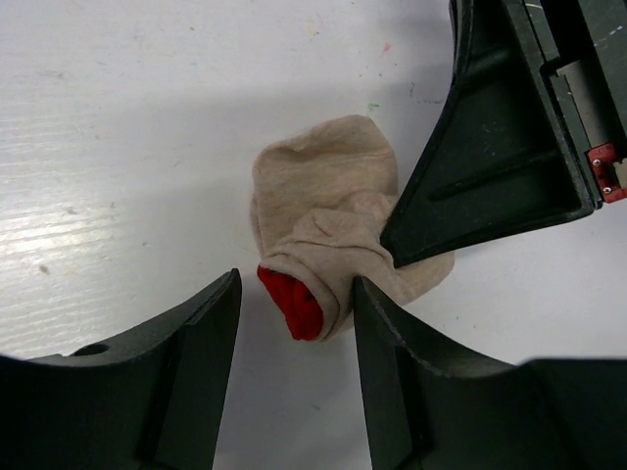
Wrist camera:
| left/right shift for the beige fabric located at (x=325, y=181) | 1.1 centimeters to the right |
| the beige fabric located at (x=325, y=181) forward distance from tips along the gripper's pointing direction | 4.9 centimeters |
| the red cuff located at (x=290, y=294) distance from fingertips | 0.9 centimeters |
